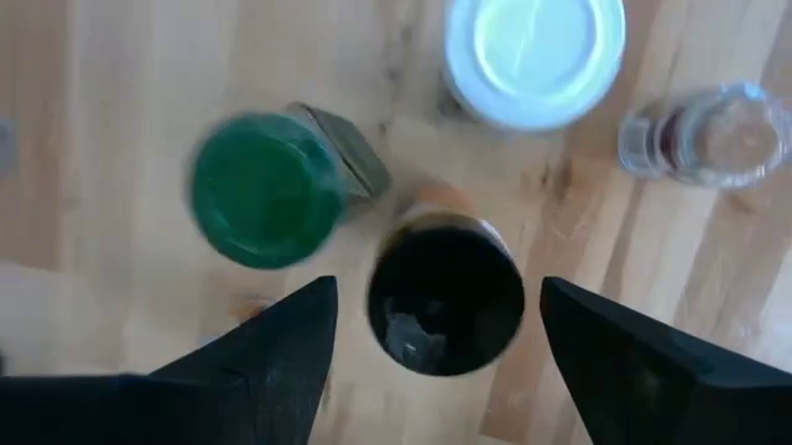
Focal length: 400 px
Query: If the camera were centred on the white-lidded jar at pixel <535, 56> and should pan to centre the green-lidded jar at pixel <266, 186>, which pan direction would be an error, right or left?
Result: right
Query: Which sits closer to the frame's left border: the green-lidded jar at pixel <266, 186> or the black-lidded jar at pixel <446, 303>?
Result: the green-lidded jar
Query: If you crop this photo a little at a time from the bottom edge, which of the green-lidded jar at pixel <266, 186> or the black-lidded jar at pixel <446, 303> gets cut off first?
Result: the black-lidded jar
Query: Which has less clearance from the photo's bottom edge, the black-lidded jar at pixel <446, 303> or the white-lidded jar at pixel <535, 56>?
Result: the black-lidded jar
